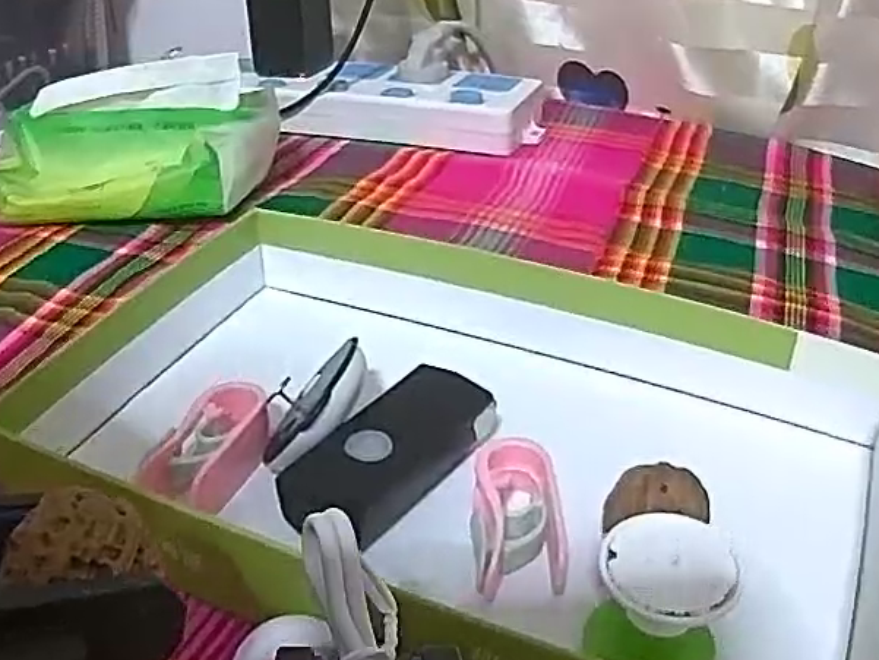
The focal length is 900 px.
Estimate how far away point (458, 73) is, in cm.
51.4
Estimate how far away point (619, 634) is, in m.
0.206
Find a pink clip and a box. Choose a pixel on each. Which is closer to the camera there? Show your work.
Pink clip: at (519, 520), depth ≈ 23.1 cm
Box: at (787, 422), depth ≈ 27.4 cm
Comparison: 23.1 < 27.4
Answer: pink clip
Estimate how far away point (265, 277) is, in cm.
35.3
